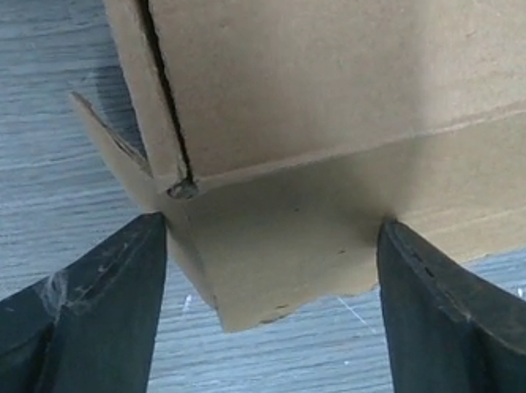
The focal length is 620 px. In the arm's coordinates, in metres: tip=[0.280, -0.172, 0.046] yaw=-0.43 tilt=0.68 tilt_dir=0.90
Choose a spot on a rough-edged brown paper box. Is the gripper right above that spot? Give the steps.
Rough-edged brown paper box: pixel (466, 7)
Going straight down, the gripper lands at: (266, 226)
Error right in the image ≈ 0.031 m
Error up in the image ≈ 0.052 m
Image right, in the arm's axes = (cos(yaw), sin(yaw)) = (cos(-0.43), sin(-0.43)) = (0.909, -0.417)
Image up, in the arm's axes = (-sin(yaw), cos(yaw)) = (0.417, 0.909)
Move = error right · image right + error up · image up = 0.031 · (0.909, -0.417) + 0.052 · (0.417, 0.909) = (0.050, 0.034) m
Goal = tip + move = (0.280, -0.172) + (0.050, 0.034) = (0.330, -0.138) m
Length of the move = √(0.050² + 0.034²) = 0.060 m
Lined up (within 0.02 m)? 0.060 ≥ 0.02, so no
